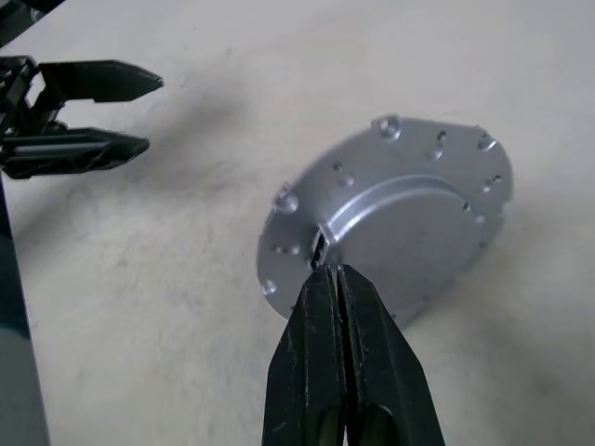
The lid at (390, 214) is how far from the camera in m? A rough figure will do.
0.10
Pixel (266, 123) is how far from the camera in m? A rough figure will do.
0.28
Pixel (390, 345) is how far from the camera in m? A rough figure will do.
0.07
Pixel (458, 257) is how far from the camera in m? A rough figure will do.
0.12
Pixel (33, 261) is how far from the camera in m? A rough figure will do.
0.27
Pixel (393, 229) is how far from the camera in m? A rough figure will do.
0.11
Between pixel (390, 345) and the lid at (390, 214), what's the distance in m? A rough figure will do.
0.04
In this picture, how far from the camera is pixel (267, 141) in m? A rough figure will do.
0.27
